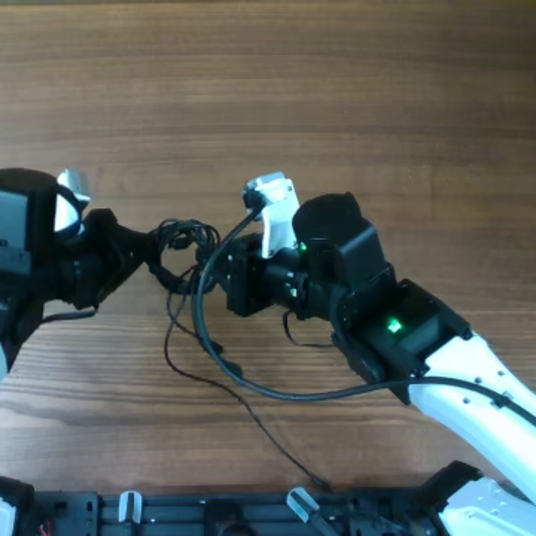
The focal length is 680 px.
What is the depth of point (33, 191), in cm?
57.2
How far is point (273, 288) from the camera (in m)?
0.644
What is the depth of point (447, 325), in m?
0.532
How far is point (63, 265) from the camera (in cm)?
64.0
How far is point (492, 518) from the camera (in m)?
0.609
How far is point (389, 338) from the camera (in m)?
0.537
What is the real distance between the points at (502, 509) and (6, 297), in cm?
47.5
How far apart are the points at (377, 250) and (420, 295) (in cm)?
5.4
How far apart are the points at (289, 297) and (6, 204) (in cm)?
26.7
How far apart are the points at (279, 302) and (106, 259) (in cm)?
17.4
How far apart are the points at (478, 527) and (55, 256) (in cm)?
45.9
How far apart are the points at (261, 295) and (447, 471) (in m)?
0.280
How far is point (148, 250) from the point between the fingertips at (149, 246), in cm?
1.7
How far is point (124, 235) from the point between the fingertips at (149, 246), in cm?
4.5
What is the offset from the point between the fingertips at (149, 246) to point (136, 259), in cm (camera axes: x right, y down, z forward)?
-1.1, 1.6, -5.0
